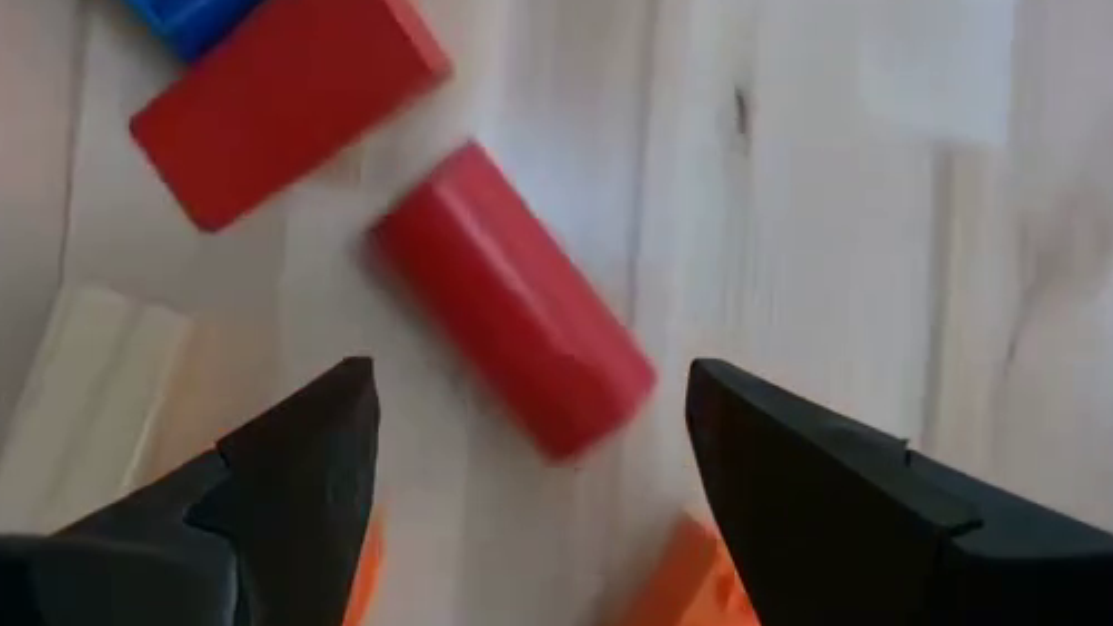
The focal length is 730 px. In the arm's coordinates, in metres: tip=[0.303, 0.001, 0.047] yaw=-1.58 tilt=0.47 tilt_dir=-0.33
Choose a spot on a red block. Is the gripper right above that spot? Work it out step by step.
Red block: at (513, 297)
Going straight down, the gripper lands at: (514, 381)
Error right in the image ≈ -0.001 m
Error up in the image ≈ 0.016 m
Image right, in the arm's axes = (cos(yaw), sin(yaw)) = (cos(-1.58), sin(-1.58)) = (-0.009, -1.000)
Image up, in the arm's axes = (-sin(yaw), cos(yaw)) = (1.000, -0.009)
Move = error right * image right + error up * image up = -0.001 * (-0.009, -1.000) + 0.016 * (1.000, -0.009) = (0.016, 0.001) m
New position = tip + move = (0.303, 0.001) + (0.016, 0.001) = (0.319, 0.002) m
Distance to move = sqrt(0.016^2 + 0.001^2) = 0.016 m
Lined up (within 0.02 m)? 0.016 < 0.02, so yes
